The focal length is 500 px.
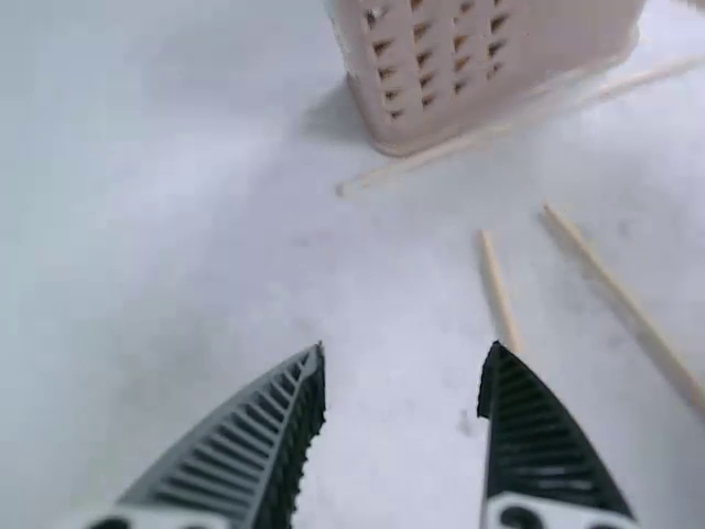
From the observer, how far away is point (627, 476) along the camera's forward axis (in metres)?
0.194

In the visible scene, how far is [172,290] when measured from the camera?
0.885 feet

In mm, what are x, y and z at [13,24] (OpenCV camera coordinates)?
(-266, -189, 386)

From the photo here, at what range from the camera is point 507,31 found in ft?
0.682

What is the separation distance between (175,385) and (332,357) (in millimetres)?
83

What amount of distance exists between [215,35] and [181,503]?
0.317 metres

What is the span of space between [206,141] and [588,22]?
210 mm

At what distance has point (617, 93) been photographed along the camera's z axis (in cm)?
24.3

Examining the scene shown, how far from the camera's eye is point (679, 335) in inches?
8.00

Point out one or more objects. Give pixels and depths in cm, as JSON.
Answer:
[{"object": "chopstick", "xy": [496, 288], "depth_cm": 22.7}]

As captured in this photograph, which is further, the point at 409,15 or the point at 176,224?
the point at 176,224

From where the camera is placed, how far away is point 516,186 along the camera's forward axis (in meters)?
0.240

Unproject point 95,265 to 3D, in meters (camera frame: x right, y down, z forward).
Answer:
(-0.149, -0.001, 0.288)

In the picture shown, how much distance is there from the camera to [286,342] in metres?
0.245

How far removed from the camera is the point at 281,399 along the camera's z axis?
107 millimetres

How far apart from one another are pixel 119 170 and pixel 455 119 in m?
0.204

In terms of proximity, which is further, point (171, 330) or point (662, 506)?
point (171, 330)

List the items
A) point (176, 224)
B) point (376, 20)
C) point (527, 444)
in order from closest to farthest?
point (527, 444) → point (376, 20) → point (176, 224)
